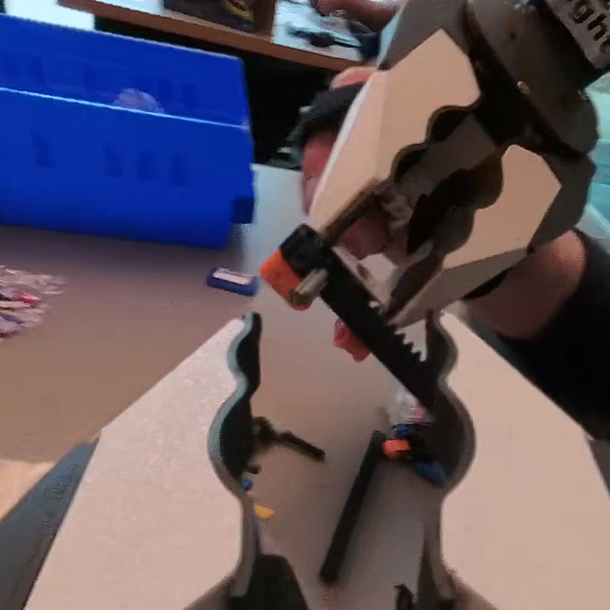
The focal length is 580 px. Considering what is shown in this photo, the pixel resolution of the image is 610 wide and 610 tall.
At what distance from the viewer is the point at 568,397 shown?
1.150ft

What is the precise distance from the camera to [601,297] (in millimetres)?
328

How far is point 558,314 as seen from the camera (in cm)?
33.5

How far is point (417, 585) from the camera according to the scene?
9.90 inches

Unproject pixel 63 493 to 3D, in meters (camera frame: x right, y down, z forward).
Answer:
(-0.035, 0.028, 0.083)

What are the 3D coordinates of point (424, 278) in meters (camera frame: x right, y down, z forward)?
(0.033, -0.006, 0.157)

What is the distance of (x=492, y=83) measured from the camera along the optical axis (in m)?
0.212

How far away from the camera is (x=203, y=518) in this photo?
0.251 feet

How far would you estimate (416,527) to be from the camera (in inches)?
11.07

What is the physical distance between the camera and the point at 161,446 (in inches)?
3.58

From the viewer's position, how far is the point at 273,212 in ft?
1.881
